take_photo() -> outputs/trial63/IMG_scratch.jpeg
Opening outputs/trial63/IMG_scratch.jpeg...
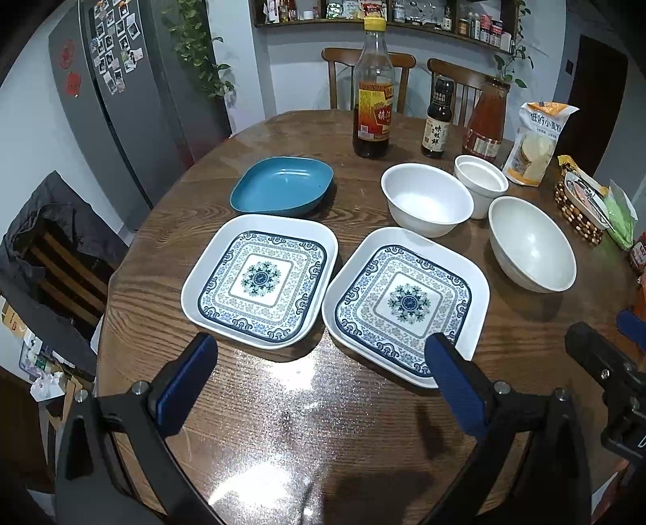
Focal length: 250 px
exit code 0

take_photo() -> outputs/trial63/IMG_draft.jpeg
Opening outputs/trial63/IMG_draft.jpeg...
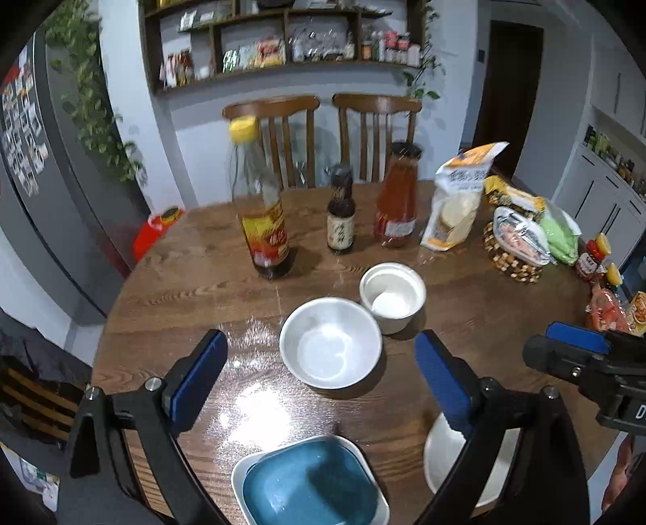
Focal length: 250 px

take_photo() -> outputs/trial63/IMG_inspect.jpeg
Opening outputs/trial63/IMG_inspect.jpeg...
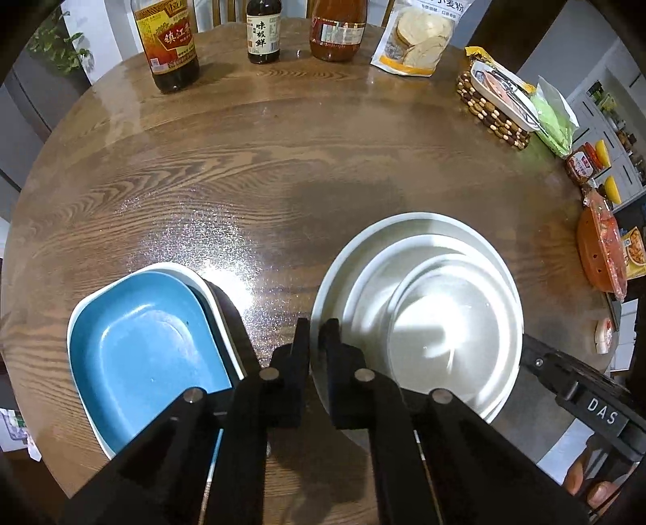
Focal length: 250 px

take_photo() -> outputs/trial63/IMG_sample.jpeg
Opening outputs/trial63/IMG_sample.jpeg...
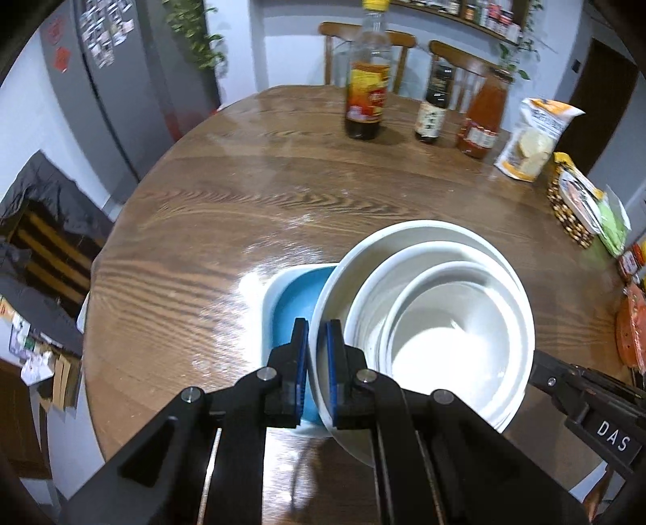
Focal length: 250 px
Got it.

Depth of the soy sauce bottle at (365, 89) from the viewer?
0.287 metres.
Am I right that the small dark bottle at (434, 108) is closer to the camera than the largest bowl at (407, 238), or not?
No.
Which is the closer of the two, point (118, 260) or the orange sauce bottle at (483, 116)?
Going with point (118, 260).
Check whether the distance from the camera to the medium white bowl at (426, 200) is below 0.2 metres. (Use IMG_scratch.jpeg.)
No.
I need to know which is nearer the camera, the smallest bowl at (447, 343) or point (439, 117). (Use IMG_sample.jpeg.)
The smallest bowl at (447, 343).
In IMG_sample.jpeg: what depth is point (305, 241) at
About 0.269 metres from the camera.
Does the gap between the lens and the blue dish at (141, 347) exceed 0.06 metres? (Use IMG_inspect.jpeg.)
Yes.
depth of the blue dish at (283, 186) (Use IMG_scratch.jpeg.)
0.348 metres, roughly.
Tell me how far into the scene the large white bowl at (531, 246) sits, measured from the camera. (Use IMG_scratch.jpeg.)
Around 0.251 metres.
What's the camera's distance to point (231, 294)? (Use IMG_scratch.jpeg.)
It's 0.244 metres away.
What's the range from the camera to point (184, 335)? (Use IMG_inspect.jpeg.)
Estimated at 0.140 metres.
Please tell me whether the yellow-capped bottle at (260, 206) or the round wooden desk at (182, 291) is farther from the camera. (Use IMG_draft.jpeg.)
Probably the round wooden desk.
